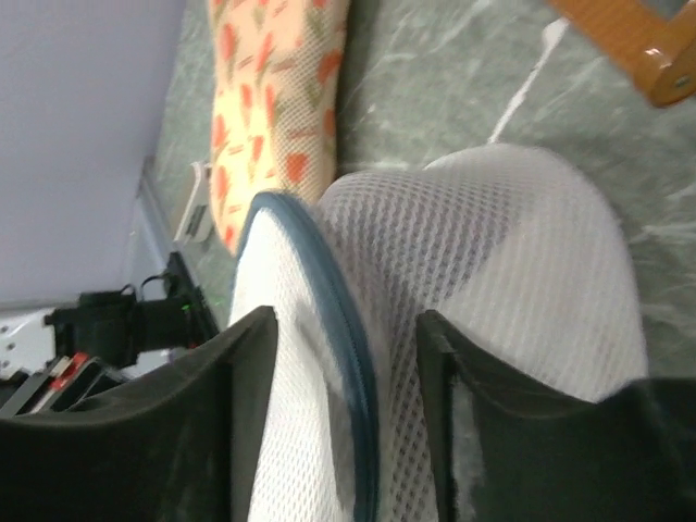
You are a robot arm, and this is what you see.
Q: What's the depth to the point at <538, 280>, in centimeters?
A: 15.6
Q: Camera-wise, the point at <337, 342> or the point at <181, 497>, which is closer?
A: point at <181, 497>
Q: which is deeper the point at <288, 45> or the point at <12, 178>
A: point at <12, 178>
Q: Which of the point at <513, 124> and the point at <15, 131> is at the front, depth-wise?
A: point at <513, 124>
